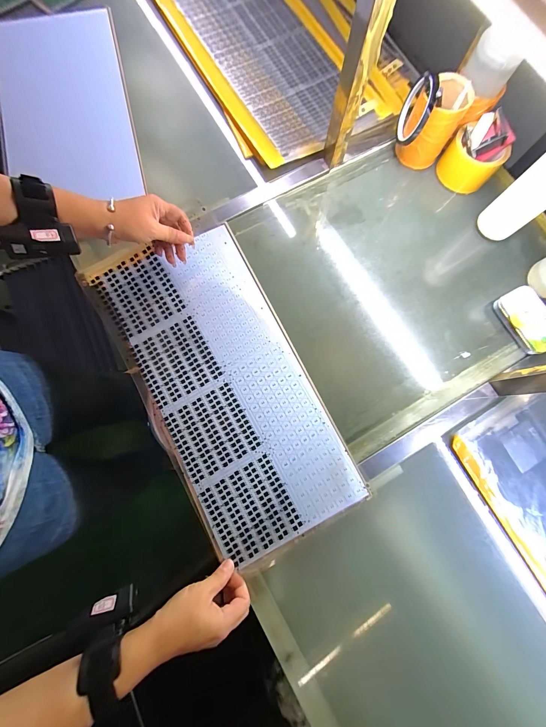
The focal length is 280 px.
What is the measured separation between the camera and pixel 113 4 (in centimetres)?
55.4

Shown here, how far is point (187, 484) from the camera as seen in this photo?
1.362 feet

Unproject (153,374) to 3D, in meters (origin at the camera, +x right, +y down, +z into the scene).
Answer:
(-0.192, 0.018, 0.443)

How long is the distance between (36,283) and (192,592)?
118.9cm

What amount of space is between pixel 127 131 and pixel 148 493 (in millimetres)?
1146

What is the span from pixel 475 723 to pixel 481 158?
1.047 m

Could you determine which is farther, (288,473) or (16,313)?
(16,313)

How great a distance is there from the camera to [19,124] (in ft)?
2.208

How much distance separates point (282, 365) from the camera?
451mm

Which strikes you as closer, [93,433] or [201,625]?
[201,625]

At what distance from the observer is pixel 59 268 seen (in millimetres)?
1020

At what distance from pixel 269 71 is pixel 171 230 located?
426 millimetres

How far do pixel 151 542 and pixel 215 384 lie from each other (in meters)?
0.819

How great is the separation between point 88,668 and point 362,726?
0.446 metres

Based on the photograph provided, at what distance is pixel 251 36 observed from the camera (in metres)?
0.557

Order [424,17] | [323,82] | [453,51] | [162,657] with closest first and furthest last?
[162,657] < [424,17] < [453,51] < [323,82]

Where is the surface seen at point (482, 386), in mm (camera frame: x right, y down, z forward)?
(344, 37, 452)

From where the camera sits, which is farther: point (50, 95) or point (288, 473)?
point (50, 95)

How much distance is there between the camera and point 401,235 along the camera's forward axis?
0.503m

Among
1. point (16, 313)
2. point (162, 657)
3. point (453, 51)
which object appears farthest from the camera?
point (16, 313)

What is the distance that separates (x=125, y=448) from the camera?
0.893 metres

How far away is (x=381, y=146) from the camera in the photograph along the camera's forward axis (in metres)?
0.541

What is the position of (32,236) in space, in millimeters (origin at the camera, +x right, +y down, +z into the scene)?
(-264, -140, 302)
